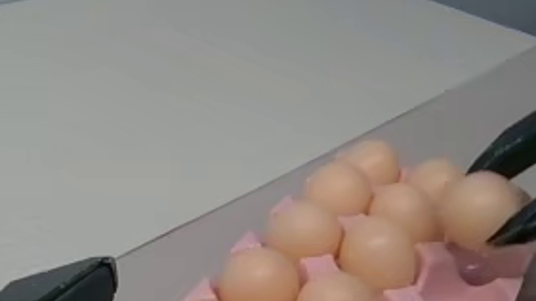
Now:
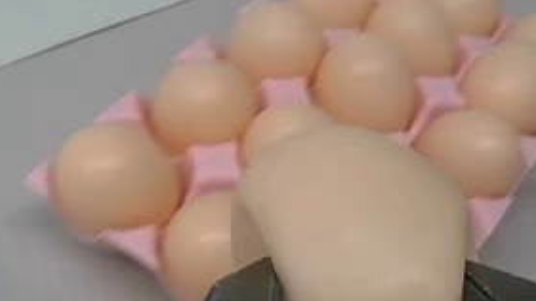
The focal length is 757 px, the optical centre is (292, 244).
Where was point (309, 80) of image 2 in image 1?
[335, 255]
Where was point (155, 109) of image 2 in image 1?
[224, 290]
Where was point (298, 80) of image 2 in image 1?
[327, 256]
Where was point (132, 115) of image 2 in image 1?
[209, 295]
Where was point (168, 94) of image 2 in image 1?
[232, 278]
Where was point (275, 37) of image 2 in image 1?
[304, 227]
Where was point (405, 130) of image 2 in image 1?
[413, 284]
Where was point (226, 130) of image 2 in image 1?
[281, 299]
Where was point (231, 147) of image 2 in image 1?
out of view
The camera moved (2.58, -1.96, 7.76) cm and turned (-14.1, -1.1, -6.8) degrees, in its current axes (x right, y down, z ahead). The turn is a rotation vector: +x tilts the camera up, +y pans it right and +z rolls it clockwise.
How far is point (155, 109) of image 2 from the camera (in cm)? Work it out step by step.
Same point in image 1: (224, 290)
Lens distortion: small
With the camera's turn undone = (224, 290) rotated by (14.1, 1.1, 6.8) degrees = (244, 95)
Shift in x = 244 − 155 = 89 px
Pixels from centre = 244 − 292 = -48 px
Depth = (focal length × move right − pixels from centre × move ahead) ÷ shift = (757 × 2.58 − (-48) × 7.76) ÷ 89 = (1953.06 − (-372.48)) ÷ 89 = 2325.54 ÷ 89 = 26.1 cm
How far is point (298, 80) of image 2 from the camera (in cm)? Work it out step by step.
Same point in image 1: (327, 256)
Lens distortion: small
With the camera's turn undone = (327, 256) rotated by (14.1, 1.1, 6.8) degrees = (352, 72)
Shift in x = 352 − 298 = 54 px
Pixels from centre = 352 − 292 = 60 px
Depth = (focal length × move right − pixels from centre × move ahead) ÷ shift = (757 × 2.58 − 60 × 7.76) ÷ 54 = (1953.06 − 465.6) ÷ 54 = 1487.46 ÷ 54 = 27.5 cm
